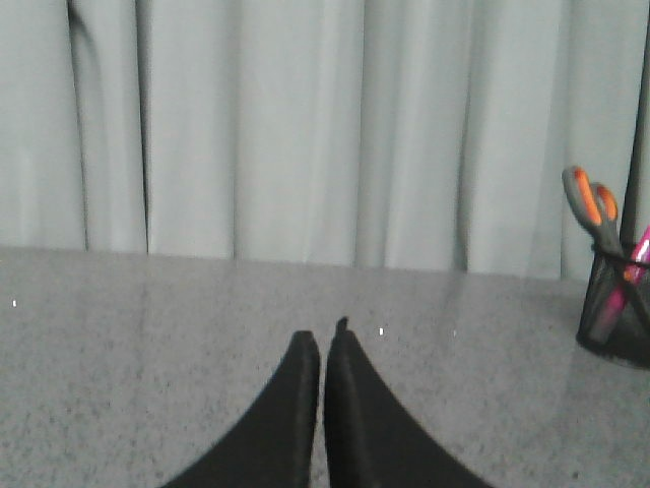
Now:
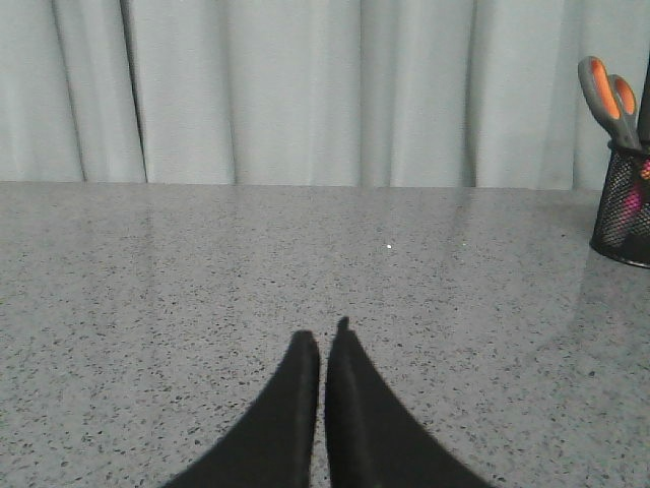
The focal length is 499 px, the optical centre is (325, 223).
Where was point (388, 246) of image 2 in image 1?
[380, 331]
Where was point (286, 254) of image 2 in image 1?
[281, 335]
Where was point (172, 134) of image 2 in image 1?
[177, 209]
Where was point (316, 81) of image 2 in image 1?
[317, 167]
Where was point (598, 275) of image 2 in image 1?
[583, 371]
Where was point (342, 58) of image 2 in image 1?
[343, 147]
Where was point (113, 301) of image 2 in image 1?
[109, 378]
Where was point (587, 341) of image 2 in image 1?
[571, 440]
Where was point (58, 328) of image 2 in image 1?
[54, 405]
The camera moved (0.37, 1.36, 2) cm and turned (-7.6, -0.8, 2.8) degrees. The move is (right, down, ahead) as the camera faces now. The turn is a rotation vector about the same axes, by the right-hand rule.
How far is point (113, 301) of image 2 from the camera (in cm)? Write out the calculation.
In image 1: (109, 378)
Lens distortion: small
Corrected for the turn = (109, 378) rotated by (7.6, 0.8, -2.8) degrees = (130, 317)
Shift in x = 130 − 113 = 17 px
Pixels from centre = 130 − 325 = -195 px
Depth = (focal length × move right − pixels from centre × move ahead) ÷ shift = (499 × 0.37 − (-195) × 2) ÷ 17 = (184.63 − (-390)) ÷ 17 = 574.63 ÷ 17 = 33.8 cm
